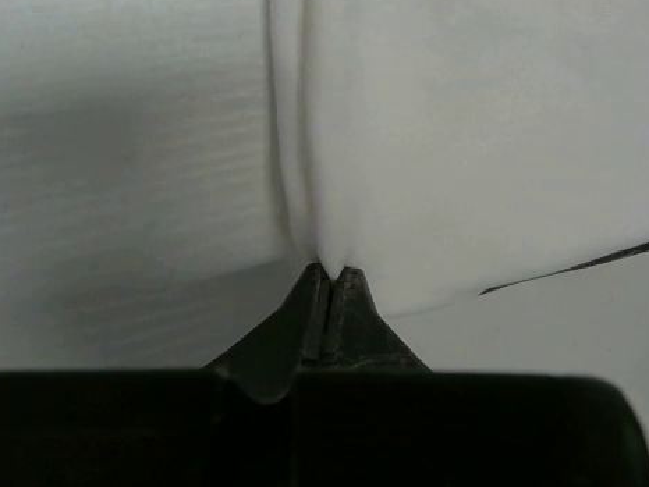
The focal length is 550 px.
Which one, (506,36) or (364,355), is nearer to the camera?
(364,355)

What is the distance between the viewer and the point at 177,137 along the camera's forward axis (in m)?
0.132

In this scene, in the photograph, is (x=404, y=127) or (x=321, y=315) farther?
(x=404, y=127)

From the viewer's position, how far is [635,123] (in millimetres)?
174

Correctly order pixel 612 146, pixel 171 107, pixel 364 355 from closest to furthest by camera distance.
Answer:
pixel 364 355, pixel 171 107, pixel 612 146

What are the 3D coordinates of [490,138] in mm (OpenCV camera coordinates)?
(49, -31, 158)

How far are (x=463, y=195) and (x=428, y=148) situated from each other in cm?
2.0

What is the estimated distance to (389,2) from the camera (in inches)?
5.20

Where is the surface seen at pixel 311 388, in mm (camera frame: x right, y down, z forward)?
(-1, 10, 37)

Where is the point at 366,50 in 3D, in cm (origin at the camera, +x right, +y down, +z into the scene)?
(1.1, -4.8, 13.5)

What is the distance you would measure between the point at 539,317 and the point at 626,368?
0.067 m

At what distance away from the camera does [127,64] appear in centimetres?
12.3

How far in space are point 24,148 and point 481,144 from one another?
0.118m

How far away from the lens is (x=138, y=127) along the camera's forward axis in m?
0.128

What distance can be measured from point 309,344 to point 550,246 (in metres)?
0.120

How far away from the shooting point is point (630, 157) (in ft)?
0.586

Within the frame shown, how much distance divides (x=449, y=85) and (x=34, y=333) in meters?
0.123

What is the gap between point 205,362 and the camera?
0.157 meters

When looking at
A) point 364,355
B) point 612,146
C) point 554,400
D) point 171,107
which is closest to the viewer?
point 554,400

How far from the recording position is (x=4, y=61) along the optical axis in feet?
0.376

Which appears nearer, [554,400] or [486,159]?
[554,400]

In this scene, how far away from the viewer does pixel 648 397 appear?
24.6 cm

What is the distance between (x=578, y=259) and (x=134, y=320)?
14.7cm
